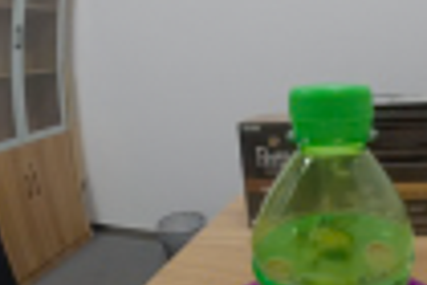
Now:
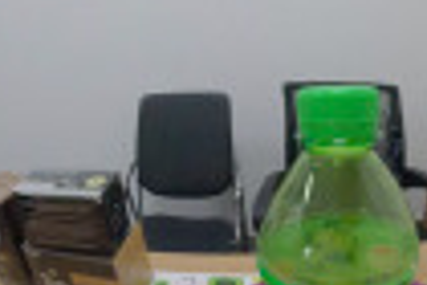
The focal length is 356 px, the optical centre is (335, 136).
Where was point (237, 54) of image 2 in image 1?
[405, 62]
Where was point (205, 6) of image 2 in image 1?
[371, 17]
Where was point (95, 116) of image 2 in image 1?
hidden
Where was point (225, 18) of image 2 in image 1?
[391, 28]
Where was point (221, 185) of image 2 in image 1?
hidden
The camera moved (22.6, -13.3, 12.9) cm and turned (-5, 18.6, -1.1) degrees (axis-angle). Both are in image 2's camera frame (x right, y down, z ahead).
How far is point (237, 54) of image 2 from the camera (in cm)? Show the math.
Same point in image 1: (405, 62)
Lens distortion: too large to triangulate
Depth by eye ≈ 145.2 cm
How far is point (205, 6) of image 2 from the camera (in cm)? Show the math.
Same point in image 1: (371, 17)
Lens distortion: too large to triangulate
Depth by eye ≈ 136.3 cm
